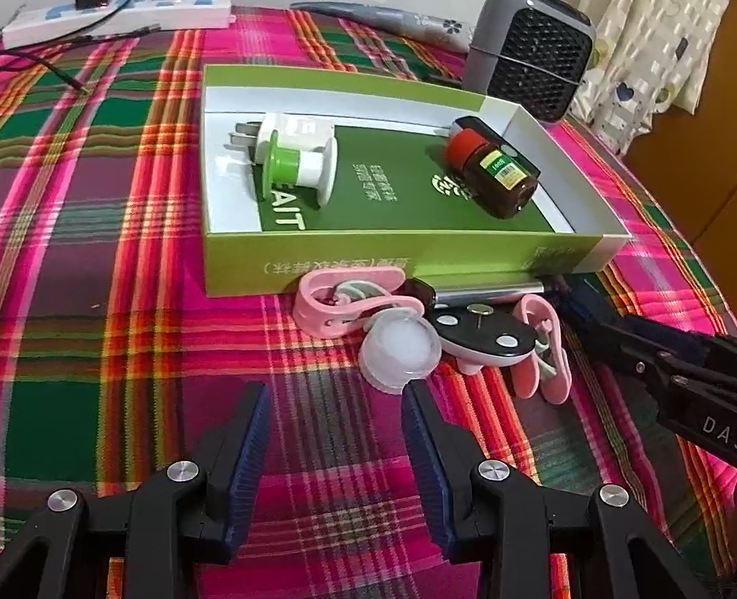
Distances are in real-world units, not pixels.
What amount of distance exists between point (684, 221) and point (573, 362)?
0.996 m

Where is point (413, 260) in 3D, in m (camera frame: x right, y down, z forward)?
(0.019, -0.016, 0.168)

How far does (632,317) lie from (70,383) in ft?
0.879

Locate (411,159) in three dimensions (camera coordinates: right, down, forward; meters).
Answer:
(0.028, -0.088, 0.249)

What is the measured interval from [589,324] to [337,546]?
0.154 meters

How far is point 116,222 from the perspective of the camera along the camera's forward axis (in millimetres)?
158

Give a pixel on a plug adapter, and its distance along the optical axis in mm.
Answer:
(291, 135), 194 mm

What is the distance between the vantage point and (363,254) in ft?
0.509

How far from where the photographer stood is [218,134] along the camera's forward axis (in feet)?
0.696

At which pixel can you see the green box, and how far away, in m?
(401, 258), 0.164 m

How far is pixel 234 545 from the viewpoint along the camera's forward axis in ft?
0.219

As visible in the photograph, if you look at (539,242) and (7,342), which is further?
(539,242)

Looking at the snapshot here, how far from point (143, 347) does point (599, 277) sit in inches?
10.11

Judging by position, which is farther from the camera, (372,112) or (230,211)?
(372,112)

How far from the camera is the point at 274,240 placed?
0.135 metres

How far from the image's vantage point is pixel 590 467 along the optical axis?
6.06 inches

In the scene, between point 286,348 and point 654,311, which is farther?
point 654,311

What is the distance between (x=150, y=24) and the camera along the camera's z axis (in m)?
0.297

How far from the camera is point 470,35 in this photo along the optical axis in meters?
0.431
